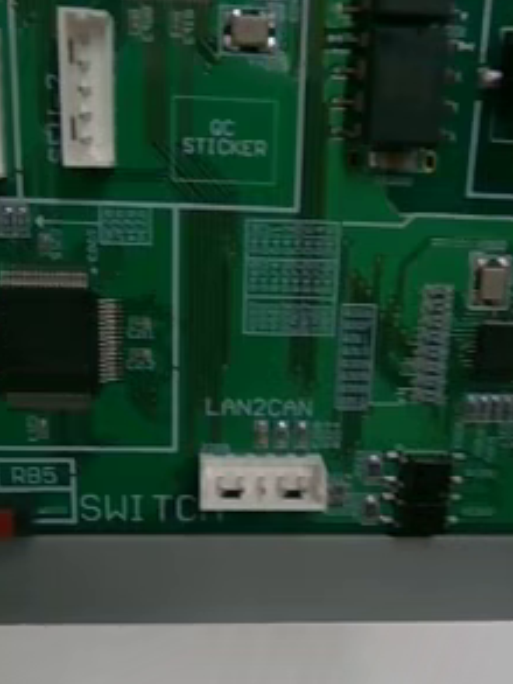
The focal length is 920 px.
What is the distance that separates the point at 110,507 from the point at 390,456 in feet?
0.095

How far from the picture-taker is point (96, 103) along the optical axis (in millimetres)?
82

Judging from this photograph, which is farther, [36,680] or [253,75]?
[36,680]

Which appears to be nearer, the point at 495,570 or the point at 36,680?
the point at 495,570

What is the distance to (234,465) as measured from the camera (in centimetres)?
9.1

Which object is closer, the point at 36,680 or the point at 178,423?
the point at 178,423

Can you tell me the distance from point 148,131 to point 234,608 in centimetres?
4.8

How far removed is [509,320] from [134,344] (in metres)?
0.037

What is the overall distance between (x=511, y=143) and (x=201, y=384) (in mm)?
36

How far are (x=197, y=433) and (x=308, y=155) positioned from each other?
28mm

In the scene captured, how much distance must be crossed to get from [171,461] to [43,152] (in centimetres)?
3.1

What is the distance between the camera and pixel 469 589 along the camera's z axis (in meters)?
0.096

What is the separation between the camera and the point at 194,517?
93 millimetres

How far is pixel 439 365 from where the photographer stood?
0.298ft

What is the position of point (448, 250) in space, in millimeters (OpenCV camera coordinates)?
(18, -8, 89)

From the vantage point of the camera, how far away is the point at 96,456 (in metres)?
0.091

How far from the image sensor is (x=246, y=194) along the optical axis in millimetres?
86

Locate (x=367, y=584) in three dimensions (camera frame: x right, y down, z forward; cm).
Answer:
(1.2, 2.6, 9.5)

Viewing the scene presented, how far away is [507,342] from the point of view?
9.0 centimetres

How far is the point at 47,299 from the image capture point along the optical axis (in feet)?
0.283

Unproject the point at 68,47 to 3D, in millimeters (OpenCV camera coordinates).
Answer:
(-15, -24, 79)
